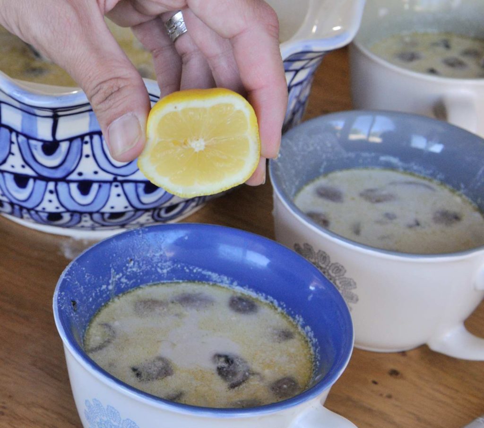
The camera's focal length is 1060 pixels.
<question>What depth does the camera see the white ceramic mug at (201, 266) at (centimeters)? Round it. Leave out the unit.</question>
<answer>49</answer>
